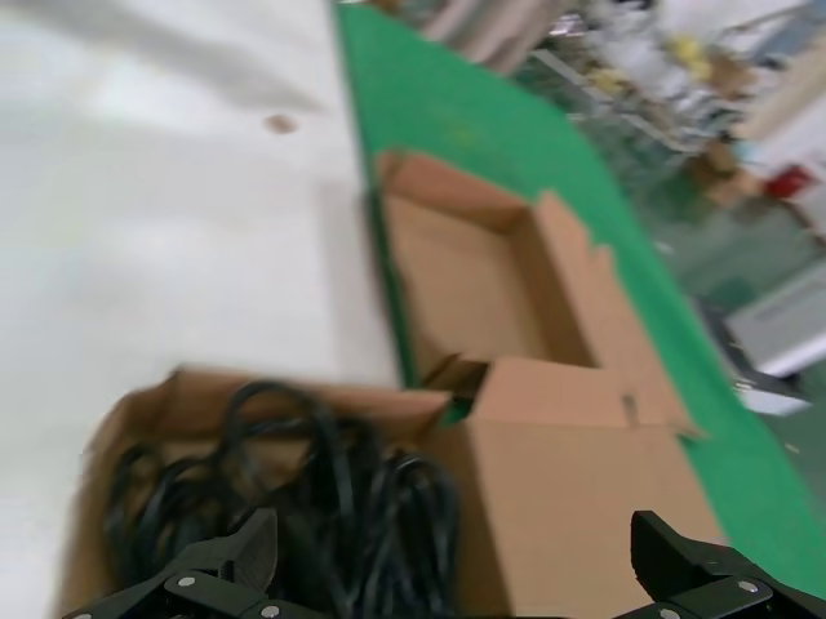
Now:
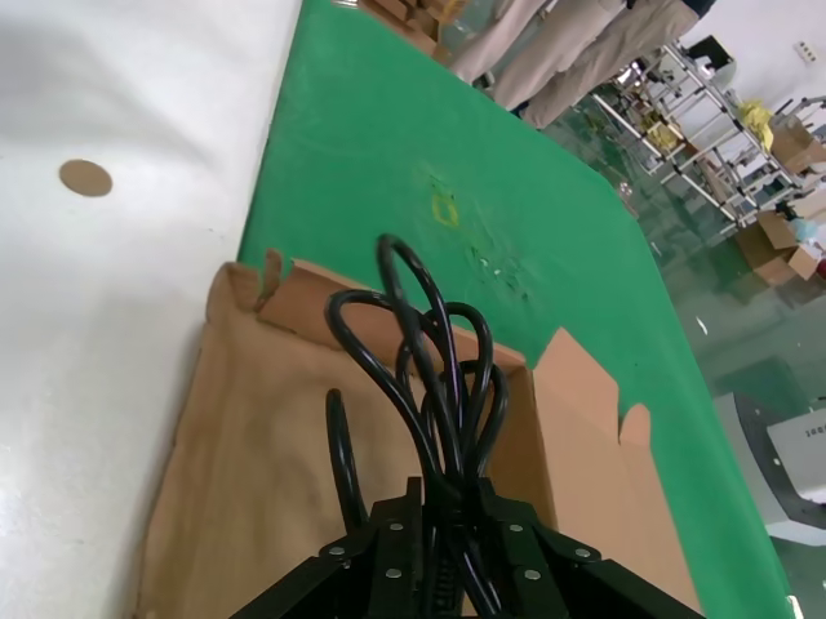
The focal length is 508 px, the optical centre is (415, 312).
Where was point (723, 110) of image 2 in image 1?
[658, 48]
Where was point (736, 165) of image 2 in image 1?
[674, 100]
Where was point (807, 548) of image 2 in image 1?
[774, 421]
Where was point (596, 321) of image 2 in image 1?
[570, 201]
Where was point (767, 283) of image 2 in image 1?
[716, 204]
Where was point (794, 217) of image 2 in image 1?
[732, 139]
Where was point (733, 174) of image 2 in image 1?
[672, 108]
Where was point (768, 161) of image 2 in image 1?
[702, 92]
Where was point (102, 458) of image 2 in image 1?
[348, 246]
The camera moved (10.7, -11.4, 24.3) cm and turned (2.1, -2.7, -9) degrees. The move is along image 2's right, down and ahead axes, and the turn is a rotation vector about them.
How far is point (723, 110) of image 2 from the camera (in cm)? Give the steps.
Same point in image 1: (658, 48)
Lens distortion: small
Without the rotation = (658, 48) rotated by (-2.1, 2.7, 9) degrees = (721, 108)
Shift in x = 721 − 723 = -2 px, too small to triangulate
Estimated depth ≈ 376.3 cm
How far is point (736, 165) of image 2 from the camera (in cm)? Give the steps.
Same point in image 1: (674, 100)
Lens distortion: small
Without the rotation = (674, 100) rotated by (-2.1, 2.7, 9) degrees = (730, 161)
Shift in x = 730 − 736 = -6 px, too small to triangulate
Estimated depth ≈ 462.5 cm
